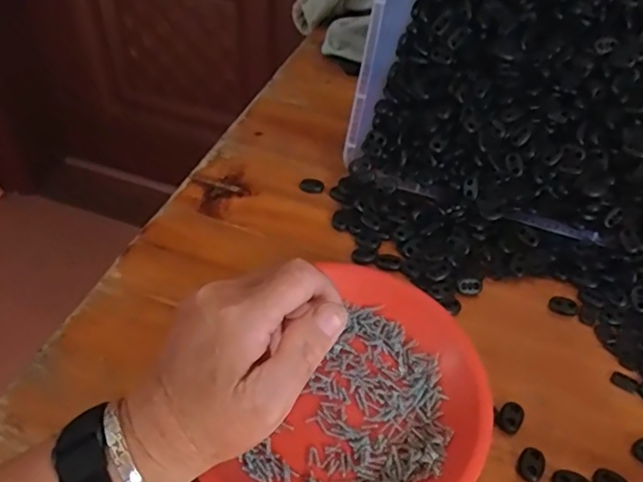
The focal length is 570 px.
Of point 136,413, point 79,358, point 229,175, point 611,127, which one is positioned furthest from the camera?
point 229,175

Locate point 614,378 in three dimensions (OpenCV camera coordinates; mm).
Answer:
(211, 99, 406)

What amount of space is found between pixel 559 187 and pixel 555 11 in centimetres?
15.5

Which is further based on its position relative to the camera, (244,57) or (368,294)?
(244,57)

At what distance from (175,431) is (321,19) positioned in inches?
24.24

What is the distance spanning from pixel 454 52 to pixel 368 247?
196 mm

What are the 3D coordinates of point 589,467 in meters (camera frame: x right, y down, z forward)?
(0.173, 0.147, 0.366)

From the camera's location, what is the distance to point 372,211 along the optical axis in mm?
496

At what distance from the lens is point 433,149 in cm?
48.7

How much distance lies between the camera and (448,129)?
0.491 m

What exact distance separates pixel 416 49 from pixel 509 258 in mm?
206

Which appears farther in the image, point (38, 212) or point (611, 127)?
point (38, 212)

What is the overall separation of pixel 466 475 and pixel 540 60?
352 mm

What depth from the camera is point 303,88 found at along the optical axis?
0.634m

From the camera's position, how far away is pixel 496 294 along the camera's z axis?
0.454m

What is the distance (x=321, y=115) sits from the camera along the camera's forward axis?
24.29 inches

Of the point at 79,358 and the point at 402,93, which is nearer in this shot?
the point at 79,358

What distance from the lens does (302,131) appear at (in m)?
0.592

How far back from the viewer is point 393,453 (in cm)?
35.3

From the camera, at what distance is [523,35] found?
49.7 cm

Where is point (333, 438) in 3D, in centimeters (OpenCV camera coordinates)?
(0.8, 12.5, 35.8)

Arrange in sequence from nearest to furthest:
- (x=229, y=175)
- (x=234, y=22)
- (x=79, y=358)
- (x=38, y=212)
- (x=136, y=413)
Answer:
(x=136, y=413)
(x=79, y=358)
(x=229, y=175)
(x=234, y=22)
(x=38, y=212)

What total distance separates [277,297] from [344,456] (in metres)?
0.142
